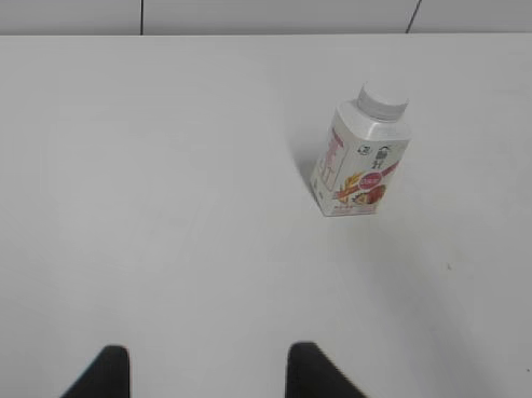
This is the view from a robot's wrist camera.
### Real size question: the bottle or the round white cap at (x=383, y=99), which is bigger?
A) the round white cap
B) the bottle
B)

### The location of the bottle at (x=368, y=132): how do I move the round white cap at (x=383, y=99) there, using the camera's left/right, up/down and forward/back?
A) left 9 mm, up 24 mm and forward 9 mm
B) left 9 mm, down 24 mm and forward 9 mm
B)

